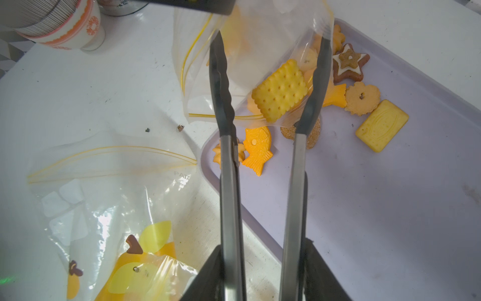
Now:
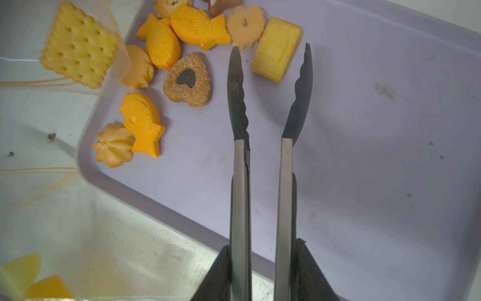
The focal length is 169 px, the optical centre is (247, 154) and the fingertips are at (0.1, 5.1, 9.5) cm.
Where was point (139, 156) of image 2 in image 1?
[246, 170]
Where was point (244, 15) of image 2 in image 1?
[363, 90]
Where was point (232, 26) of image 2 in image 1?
[349, 95]
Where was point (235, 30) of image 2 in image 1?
[351, 99]
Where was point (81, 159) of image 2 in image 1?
[202, 157]
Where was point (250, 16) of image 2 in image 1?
[367, 93]
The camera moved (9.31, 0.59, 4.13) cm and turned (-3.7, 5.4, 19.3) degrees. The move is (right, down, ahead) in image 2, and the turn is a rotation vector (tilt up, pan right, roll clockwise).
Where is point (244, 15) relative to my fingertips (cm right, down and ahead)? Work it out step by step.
Same point in image 1: (363, 90)
Lens distortion: small
Corrected for the turn = (363, 90) rotated by (3.7, -5.4, -19.3) degrees = (316, 49)
Parallax in x = 316 − 244 = 72 px
Pixels from centre = 316 − 247 = 69 px
Depth = (focal length × move right − pixels from centre × move ahead) / parallax = (169 × 9.31 − 69 × 4.13) / 72 = (1573.39 − 284.97) / 72 = 1288.42 / 72 = 17.9 cm
Right of the camera ≈ -0.3 cm
Down from the camera ≈ -13.8 cm
From the fingertips = (right, down, depth) − fingertips = (-0.3, -13.8, 17.9) − (0.1, 5.1, 9.5) = (-0.4, -18.9, 8.4) cm
Would the fingertips close on that exact spot? no
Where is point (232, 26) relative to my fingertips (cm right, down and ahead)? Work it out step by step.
Same point in image 1: (349, 95)
Lens distortion: small
Corrected for the turn = (349, 95) rotated by (3.7, -5.4, -19.3) degrees = (305, 58)
Parallax in x = 305 − 232 = 73 px
Pixels from centre = 305 − 247 = 58 px
Depth = (focal length × move right − pixels from centre × move ahead) / parallax = (169 × 9.31 − 58 × 4.13) / 73 = (1573.39 − 239.54) / 73 = 1333.85 / 73 = 18.3 cm
Right of the camera ≈ -1.6 cm
Down from the camera ≈ -13.0 cm
From the fingertips = (right, down, depth) − fingertips = (-1.6, -13.0, 18.3) − (0.1, 5.1, 9.5) = (-1.7, -18.1, 8.8) cm
Would the fingertips close on that exact spot? no
